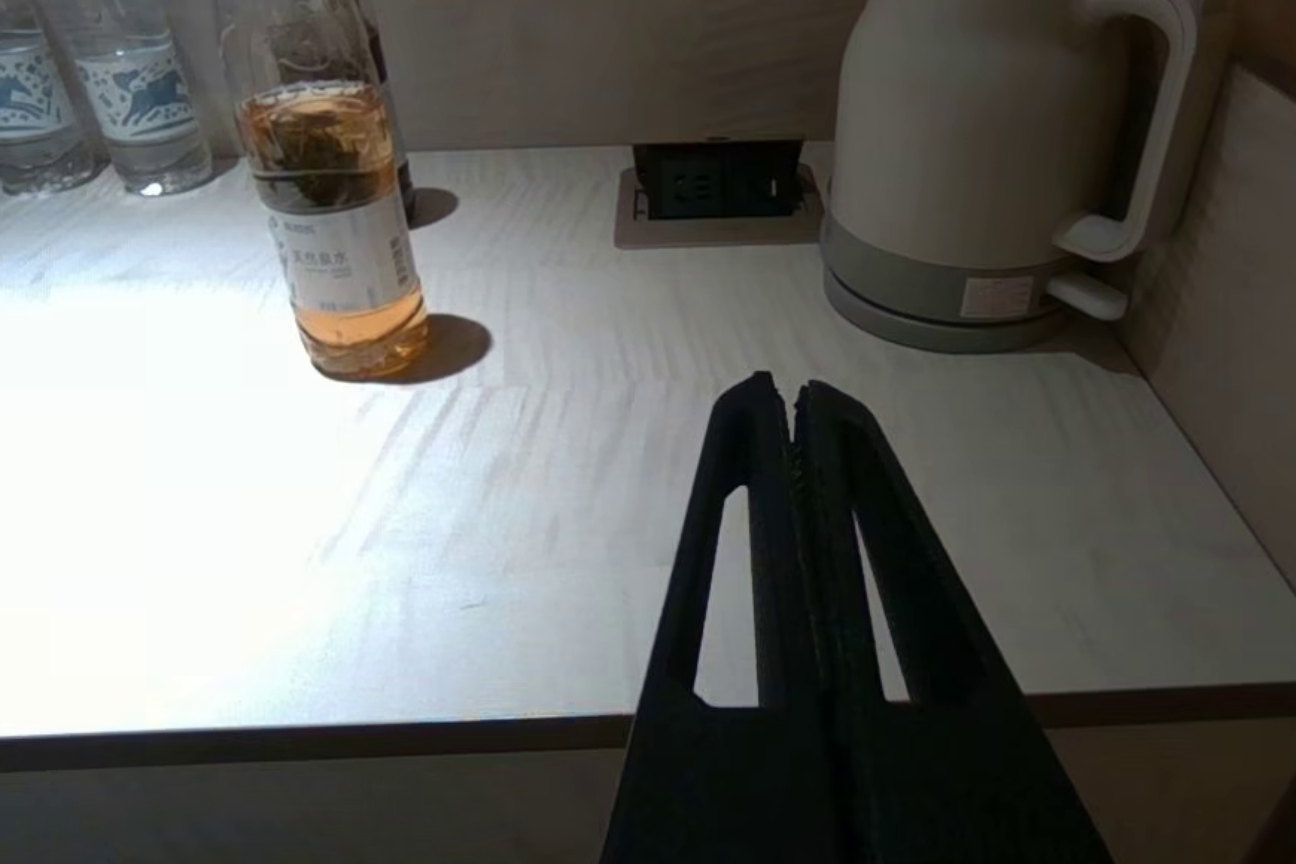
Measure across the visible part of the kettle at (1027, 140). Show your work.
Real span ≈ 16.8 cm
Endpoints: (839, 105), (1192, 171)
Apparent span = sqrt((1192 - 839)^2 + (171 - 105)^2) = 359 px
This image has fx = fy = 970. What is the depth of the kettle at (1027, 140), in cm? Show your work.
Depth = focal length * real span / apparent span = 970 * 16.8 / 359 = 45.4 cm
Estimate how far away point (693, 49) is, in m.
0.693
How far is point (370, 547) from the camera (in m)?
0.390
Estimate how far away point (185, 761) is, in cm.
32.3
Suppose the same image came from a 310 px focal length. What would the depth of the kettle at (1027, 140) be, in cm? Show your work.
Depth = focal length * real span / apparent span = 310 * 16.8 / 359 = 14.5 cm
